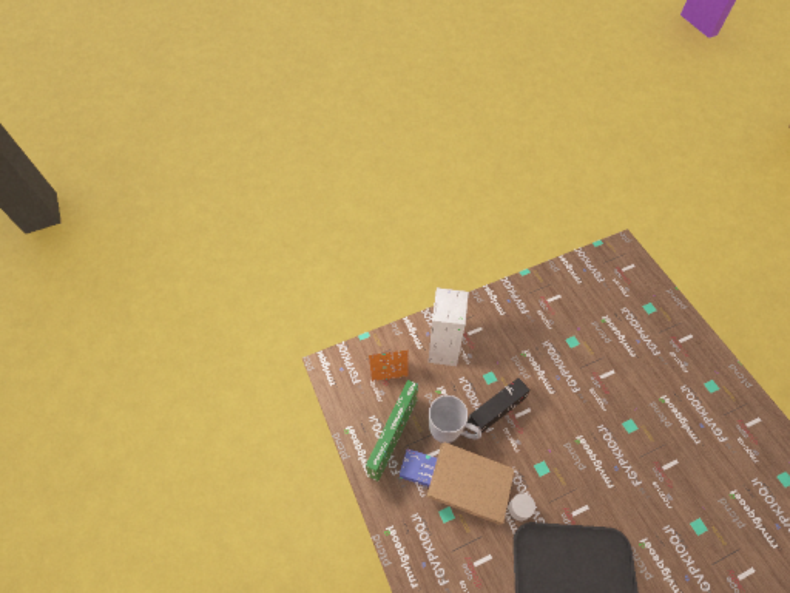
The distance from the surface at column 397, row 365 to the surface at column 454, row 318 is 7.1 inches.
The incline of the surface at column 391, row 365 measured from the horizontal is 90°.
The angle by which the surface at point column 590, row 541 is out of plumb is 90°.
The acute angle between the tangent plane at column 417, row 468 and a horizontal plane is 0°.
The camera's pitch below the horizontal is 59°.
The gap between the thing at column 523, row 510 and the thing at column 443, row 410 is 5.0 inches.
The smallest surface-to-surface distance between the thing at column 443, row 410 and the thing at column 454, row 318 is 4.3 inches.
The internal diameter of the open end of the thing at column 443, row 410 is 2.9 inches.
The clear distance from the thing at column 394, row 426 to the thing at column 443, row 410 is 1.7 inches.
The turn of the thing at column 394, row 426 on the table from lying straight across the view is 65°.
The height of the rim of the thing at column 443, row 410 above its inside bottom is 3.6 inches.
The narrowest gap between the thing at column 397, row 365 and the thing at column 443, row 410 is 4.2 inches.
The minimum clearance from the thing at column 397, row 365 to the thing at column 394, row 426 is 1.8 inches.
